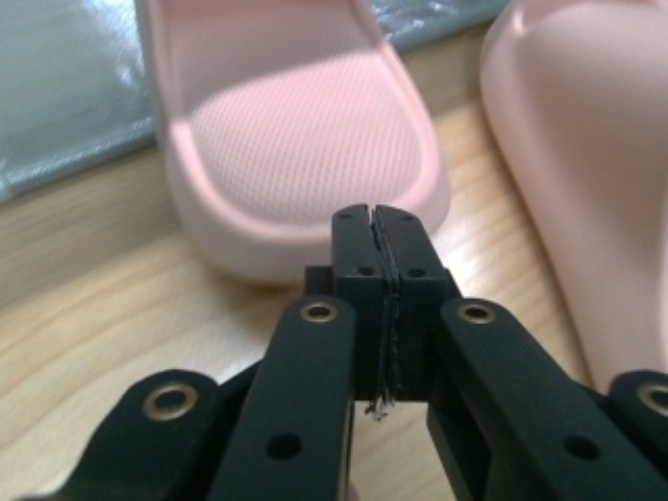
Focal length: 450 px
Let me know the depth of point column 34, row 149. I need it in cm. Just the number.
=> 17.9
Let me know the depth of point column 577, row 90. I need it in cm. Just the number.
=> 15.0
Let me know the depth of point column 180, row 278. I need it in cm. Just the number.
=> 15.9
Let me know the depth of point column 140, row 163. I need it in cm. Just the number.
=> 18.2
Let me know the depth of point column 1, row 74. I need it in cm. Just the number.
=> 20.0
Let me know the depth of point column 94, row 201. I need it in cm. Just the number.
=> 17.2
